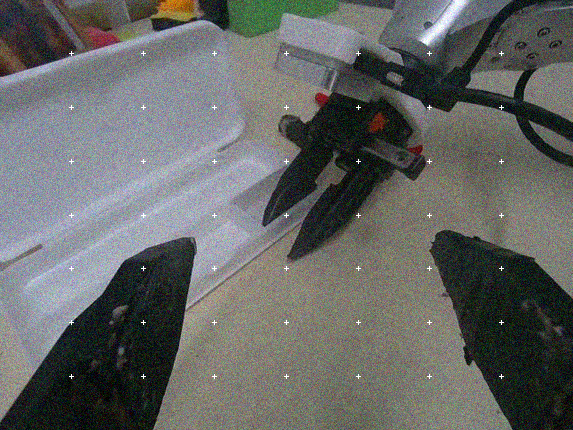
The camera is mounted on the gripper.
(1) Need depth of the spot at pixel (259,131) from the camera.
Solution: 32.6 cm
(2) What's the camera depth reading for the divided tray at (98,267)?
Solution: 22.5 cm
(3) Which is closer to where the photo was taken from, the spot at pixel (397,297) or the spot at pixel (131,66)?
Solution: The spot at pixel (397,297)
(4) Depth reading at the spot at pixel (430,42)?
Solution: 19.2 cm
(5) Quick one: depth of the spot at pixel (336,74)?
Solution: 14.4 cm
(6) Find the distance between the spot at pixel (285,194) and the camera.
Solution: 23.6 cm
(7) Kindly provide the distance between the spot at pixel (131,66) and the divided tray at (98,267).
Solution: 13.5 cm
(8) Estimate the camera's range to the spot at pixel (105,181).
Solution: 25.9 cm
